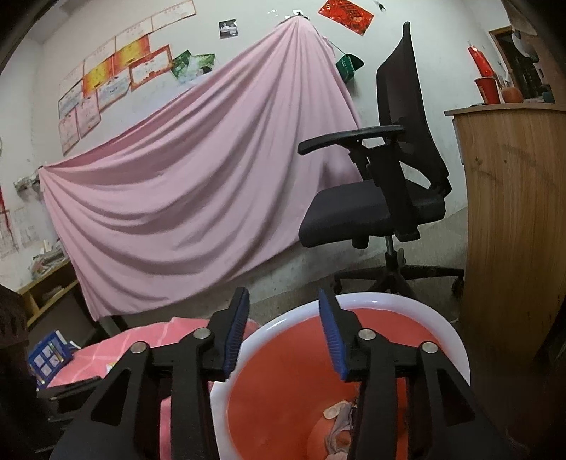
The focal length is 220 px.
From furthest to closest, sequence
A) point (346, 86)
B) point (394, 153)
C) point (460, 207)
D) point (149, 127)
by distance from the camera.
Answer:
point (460, 207)
point (346, 86)
point (149, 127)
point (394, 153)

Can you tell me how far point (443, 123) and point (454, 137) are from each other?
0.16 m

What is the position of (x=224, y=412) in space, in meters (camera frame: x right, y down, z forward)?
(-0.061, 0.191, 0.173)

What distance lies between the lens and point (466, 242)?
90.6 cm

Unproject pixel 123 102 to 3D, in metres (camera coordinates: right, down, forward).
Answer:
(-0.882, -0.753, 0.796)

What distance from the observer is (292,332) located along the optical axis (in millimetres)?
289

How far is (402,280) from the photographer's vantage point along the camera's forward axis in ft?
2.25

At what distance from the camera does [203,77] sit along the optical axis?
0.84 m

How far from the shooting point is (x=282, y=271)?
3.871ft

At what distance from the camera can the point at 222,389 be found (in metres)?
0.20

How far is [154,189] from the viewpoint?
0.92 meters

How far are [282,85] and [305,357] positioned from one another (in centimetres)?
109.3

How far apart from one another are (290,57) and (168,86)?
2.137 ft

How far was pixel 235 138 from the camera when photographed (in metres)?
0.91

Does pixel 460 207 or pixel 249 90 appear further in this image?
pixel 460 207

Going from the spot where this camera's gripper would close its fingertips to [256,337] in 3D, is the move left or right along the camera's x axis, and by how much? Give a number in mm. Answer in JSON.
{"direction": "left", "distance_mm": 35}

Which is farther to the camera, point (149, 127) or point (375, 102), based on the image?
point (375, 102)

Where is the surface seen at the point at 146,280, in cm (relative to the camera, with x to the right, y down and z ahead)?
(-72.9, 23.7, 99.9)

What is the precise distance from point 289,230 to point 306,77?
2.581ft

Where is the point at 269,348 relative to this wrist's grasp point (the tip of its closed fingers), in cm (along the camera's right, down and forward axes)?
(-1.8, 11.7, 14.3)

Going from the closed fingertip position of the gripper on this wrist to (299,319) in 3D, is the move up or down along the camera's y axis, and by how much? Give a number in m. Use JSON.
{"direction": "down", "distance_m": 0.082}

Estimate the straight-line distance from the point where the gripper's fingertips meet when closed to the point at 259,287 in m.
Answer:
1.10

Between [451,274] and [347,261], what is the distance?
0.61 meters

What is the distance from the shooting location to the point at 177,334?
0.31 metres

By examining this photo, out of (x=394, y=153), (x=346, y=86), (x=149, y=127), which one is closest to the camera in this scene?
(x=394, y=153)

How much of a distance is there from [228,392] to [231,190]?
88.3 centimetres
